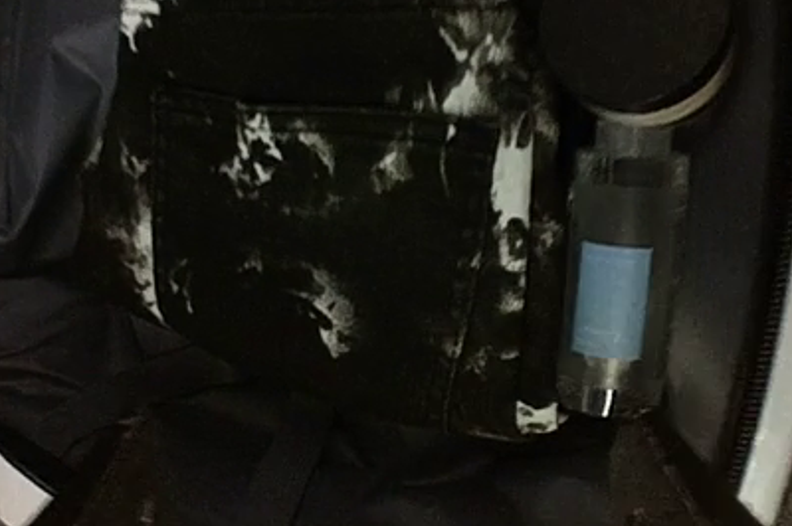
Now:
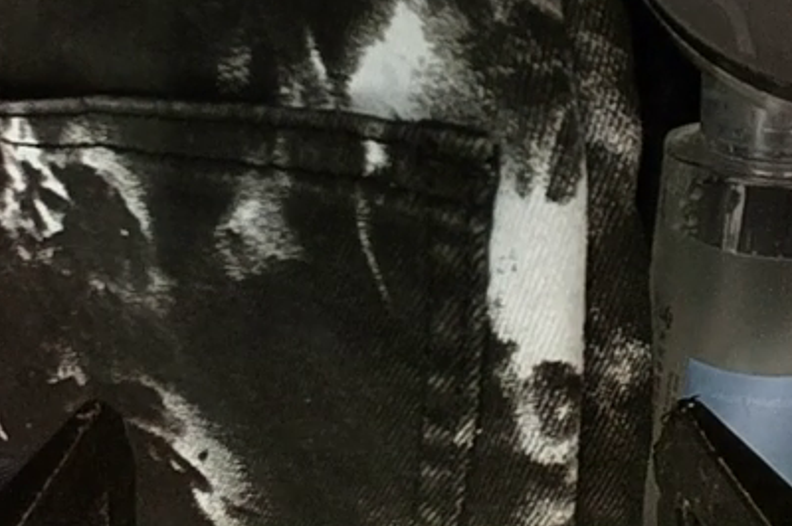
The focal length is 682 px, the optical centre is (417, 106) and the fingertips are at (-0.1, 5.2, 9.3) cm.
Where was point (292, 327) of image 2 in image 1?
[401, 215]
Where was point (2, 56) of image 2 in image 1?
[249, 82]
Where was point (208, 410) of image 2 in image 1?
[341, 276]
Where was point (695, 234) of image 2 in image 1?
[591, 182]
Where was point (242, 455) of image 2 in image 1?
[356, 301]
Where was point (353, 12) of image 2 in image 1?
[448, 74]
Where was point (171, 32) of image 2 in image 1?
[360, 77]
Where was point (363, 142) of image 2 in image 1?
[447, 125]
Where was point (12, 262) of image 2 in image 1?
[231, 197]
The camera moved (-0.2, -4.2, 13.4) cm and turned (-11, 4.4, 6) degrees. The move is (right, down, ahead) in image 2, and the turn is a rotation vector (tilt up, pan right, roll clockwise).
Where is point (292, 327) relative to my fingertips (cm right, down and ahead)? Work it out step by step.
Same point in image 1: (401, 215)
Lens distortion: small
Without the rotation = (401, 215) rotated by (11, -4.4, -6) degrees = (353, 87)
Parallax in y = 87 − 327 = -240 px
Pixels from centre = 87 − 106 = -19 px
Depth = (focal length × move down − pixels from centre × move ahead) ÷ parallax = (682 × (-4.2) − (-19) × 13.4) ÷ (-240) = (-2864.4 − (-254.6)) ÷ (-240) = -2609.8 ÷ (-240) = 10.9 cm
Right of the camera ≈ -2.1 cm
Down from the camera ≈ 3.7 cm
From the fingertips = (right, down, depth) − fingertips = (-2.1, 3.7, 10.9) − (-0.1, 5.2, 9.3) = (-2.0, -1.5, 1.6) cm
Between the fingers? no
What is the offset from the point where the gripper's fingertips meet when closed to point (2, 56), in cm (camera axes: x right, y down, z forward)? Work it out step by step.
Same point in image 1: (249, 82)
Lens distortion: too large to triangulate
Depth by eye ≈ 12.5 cm
Right of the camera ≈ -8.7 cm
Down from the camera ≈ -1.1 cm
From the fingertips = (right, down, depth) − fingertips = (-8.7, -1.1, 12.5) − (-0.1, 5.2, 9.3) = (-8.6, -6.3, 3.2) cm
Between the fingers? no
